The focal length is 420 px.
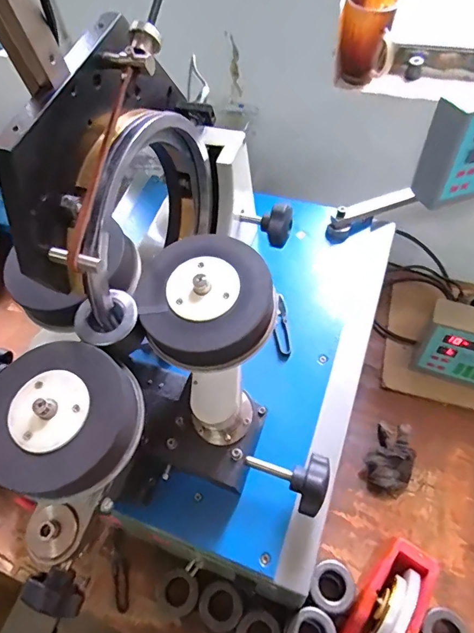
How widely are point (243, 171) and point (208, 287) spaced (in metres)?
0.253

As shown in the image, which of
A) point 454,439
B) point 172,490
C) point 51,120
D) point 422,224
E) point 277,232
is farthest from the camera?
point 422,224

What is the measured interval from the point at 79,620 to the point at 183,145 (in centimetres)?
126.2

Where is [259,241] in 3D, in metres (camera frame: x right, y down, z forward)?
(0.037, -0.122, 0.689)

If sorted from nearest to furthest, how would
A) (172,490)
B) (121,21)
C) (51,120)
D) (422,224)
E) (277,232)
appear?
(51,120) → (121,21) → (172,490) → (277,232) → (422,224)

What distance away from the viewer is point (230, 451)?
1.579 feet

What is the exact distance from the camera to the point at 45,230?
34.3 centimetres

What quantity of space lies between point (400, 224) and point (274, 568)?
2.190ft

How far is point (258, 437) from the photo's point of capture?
554 mm

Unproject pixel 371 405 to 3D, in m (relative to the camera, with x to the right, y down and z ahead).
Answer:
(0.250, 0.166, 0.787)

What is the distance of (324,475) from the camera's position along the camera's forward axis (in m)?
0.459

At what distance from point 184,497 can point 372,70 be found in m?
0.714

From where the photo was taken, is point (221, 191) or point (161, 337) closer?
point (161, 337)

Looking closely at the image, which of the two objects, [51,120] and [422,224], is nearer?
[51,120]

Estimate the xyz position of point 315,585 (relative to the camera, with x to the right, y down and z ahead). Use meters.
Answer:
(0.104, 0.358, 0.562)

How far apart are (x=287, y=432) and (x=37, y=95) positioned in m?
0.457

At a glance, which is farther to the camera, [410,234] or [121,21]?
[410,234]

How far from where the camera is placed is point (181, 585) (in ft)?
1.992

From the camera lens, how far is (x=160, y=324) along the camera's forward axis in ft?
1.303

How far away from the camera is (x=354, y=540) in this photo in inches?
26.11

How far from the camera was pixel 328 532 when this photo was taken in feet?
2.187

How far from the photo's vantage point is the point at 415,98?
0.725 m

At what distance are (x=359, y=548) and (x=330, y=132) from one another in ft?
2.384
